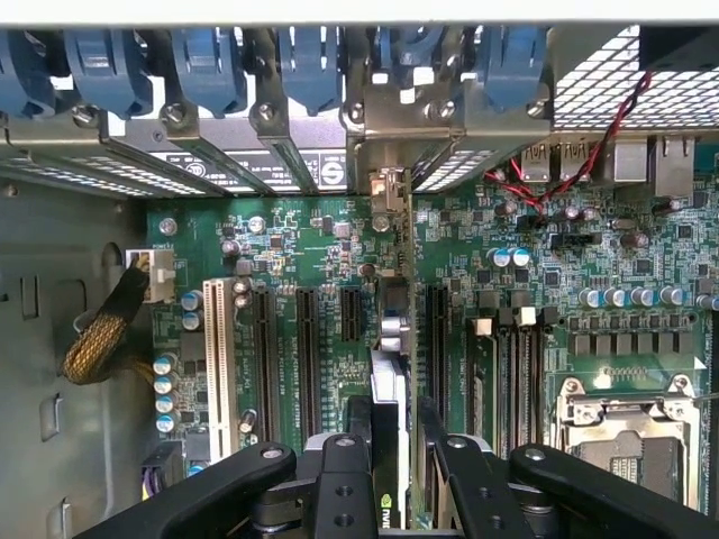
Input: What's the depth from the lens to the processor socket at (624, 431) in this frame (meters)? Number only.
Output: 0.216
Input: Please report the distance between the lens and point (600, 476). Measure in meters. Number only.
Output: 0.099
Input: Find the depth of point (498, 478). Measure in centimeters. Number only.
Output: 9.5
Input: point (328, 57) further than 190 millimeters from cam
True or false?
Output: False.
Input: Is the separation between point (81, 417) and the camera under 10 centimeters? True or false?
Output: False.
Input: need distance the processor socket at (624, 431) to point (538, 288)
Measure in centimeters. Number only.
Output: 8.3
